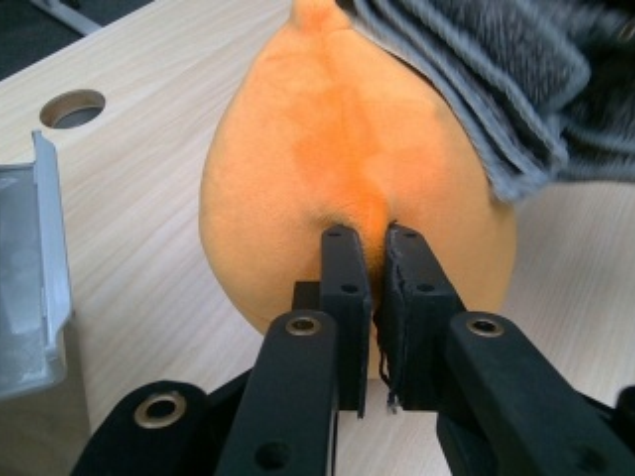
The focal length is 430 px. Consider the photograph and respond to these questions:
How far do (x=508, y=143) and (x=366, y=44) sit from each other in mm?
56

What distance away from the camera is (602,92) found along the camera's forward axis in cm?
14.5

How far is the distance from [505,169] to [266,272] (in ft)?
0.26

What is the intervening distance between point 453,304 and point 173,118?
30.3cm

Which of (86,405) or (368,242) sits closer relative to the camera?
(368,242)

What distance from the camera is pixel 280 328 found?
0.241 feet

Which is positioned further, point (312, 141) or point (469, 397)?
point (312, 141)

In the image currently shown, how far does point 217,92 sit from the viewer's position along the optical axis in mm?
349

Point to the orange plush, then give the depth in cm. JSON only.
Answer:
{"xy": [308, 149], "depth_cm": 12.7}

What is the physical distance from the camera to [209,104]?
1.115 ft

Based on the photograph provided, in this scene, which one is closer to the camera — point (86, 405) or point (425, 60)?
point (425, 60)

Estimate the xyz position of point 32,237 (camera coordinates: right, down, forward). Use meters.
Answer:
(-0.092, 0.000, 0.142)

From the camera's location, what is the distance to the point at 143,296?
24.0 centimetres

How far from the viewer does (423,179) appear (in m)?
0.12

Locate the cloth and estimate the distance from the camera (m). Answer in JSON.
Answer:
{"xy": [546, 90], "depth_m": 0.136}

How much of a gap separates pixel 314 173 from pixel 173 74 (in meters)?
0.29

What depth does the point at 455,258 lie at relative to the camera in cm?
13.1

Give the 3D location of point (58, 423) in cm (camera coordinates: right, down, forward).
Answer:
(-10.8, 7.8, 18.3)

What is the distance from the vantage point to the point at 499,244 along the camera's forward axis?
14.3cm
